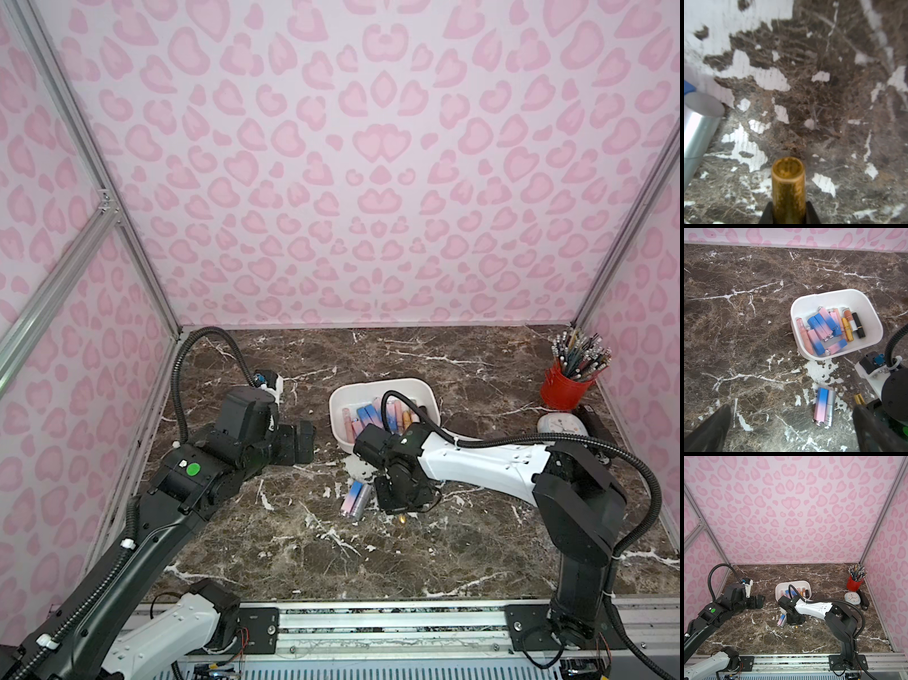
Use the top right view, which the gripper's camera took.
- Tell me the distance from the viewpoint to the tabletop at (873, 119).
- Roughly 10.3 cm
- quick check: the spot at (763, 218) or the spot at (862, 142) closer to cam?
- The spot at (763, 218)
- Taking depth into account, what's the distance between the spot at (763, 218) and the tabletop at (873, 119)?
- Roughly 8.9 cm
- Estimate how far from the lens the spot at (872, 18) is.
- Roughly 8.3 cm
- In this picture, how far from the camera is the spot at (831, 205)?
- Roughly 12.9 cm
- Work out which of the spot at (726, 168) and the spot at (854, 74) is closer to the camera.
- The spot at (854, 74)
- Give the 3D distance separating the spot at (854, 74) and the spot at (831, 205).
- Roughly 10.6 cm
